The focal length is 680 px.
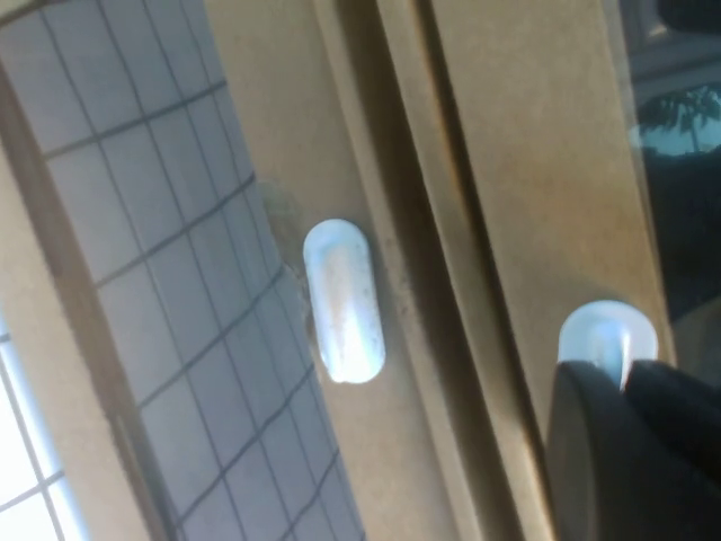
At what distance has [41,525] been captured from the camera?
224 mm

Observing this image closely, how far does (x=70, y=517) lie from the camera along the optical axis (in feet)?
0.759

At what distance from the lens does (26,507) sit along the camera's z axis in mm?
222
